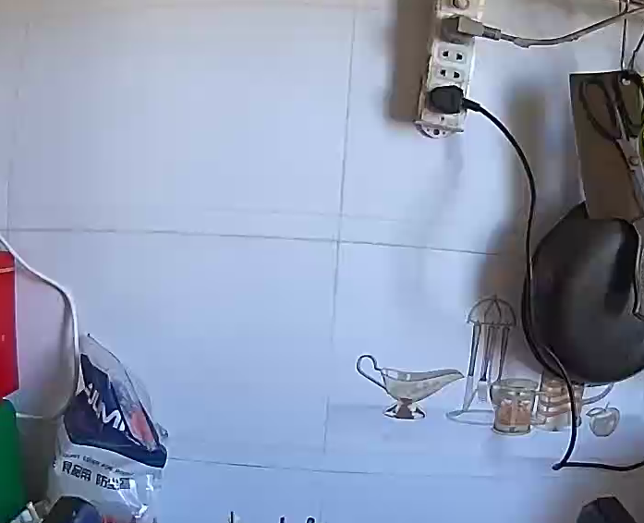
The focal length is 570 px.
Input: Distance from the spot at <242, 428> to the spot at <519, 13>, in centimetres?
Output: Roughly 63.9 cm.
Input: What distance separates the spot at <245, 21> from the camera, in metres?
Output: 0.660 m.
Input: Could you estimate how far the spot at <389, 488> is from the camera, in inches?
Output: The spot at <389, 488> sits about 27.7 in away.
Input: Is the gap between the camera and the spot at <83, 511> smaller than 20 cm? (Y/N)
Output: Y.
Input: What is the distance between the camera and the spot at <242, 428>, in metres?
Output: It's roughly 0.699 m from the lens.
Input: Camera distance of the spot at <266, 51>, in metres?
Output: Estimated at 0.663 m.
